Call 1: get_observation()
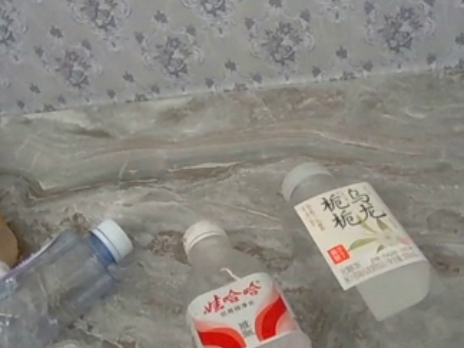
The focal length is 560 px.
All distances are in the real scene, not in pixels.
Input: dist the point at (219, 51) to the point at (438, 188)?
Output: 26.9 cm
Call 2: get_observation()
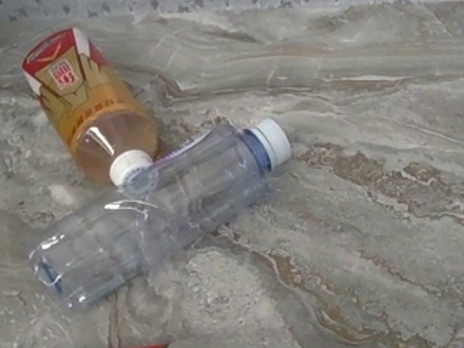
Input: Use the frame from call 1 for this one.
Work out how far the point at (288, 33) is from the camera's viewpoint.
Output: 56.6 cm
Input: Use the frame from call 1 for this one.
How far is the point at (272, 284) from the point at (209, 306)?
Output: 4.2 cm
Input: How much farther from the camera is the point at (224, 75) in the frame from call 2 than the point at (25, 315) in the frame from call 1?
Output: 11.0 cm
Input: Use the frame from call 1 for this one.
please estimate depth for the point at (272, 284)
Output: 34.5 cm
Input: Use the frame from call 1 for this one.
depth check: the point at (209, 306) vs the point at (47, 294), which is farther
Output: The point at (47, 294)
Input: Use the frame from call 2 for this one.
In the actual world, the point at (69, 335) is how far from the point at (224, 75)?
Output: 26.2 cm
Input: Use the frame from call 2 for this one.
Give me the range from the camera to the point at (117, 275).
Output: 35.4 cm
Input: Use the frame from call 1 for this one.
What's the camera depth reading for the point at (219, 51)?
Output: 58.8 cm
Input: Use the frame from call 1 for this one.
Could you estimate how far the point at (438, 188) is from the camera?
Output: 44.0 cm
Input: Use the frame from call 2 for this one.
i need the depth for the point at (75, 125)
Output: 40.0 cm
